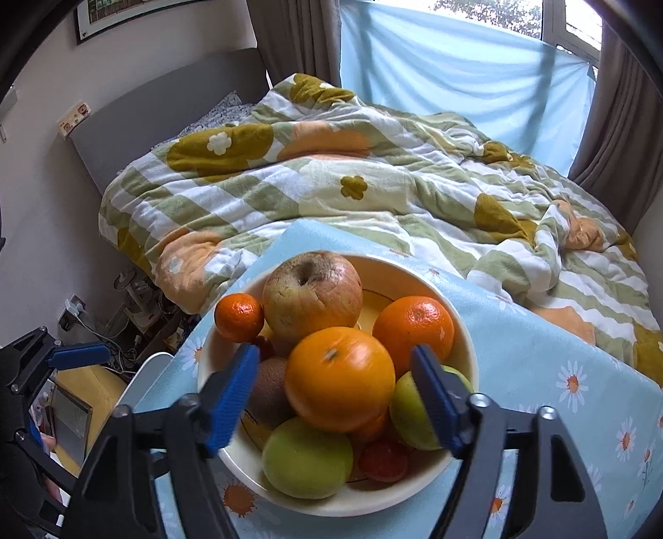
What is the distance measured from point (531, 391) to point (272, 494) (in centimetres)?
22.2

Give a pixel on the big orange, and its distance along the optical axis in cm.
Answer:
(340, 378), 9.3 cm

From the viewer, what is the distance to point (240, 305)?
6.74 inches

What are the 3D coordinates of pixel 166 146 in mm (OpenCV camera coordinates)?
(-517, -395, 625)

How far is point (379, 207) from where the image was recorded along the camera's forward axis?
1.927 ft

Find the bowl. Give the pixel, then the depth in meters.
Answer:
(462, 331), 0.167 meters

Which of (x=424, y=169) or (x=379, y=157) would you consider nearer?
(x=424, y=169)

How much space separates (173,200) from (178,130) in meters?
0.555

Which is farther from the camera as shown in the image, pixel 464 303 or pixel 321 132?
pixel 321 132

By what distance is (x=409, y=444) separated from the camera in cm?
12.1

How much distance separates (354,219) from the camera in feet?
1.916

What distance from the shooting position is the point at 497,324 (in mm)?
203

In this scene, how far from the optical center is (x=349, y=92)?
75.3cm

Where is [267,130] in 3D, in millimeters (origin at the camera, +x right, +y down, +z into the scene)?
(-184, -405, 658)

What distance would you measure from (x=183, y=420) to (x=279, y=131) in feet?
2.481

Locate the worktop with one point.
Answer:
(542, 373)

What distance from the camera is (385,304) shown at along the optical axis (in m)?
0.216

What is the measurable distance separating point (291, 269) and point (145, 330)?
1.105 meters

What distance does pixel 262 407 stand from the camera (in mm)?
139

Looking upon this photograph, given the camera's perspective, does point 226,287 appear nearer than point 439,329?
No
